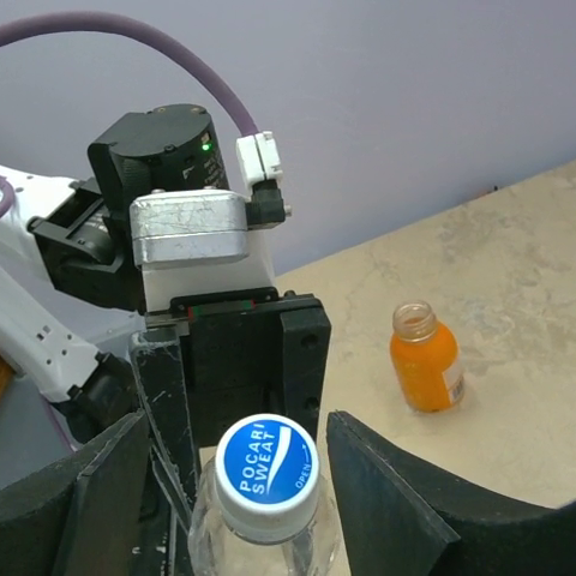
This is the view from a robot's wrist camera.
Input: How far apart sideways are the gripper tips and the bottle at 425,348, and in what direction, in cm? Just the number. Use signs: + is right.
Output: +17.3
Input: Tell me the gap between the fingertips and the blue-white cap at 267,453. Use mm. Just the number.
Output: 12
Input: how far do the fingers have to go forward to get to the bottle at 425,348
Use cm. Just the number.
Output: 24.0
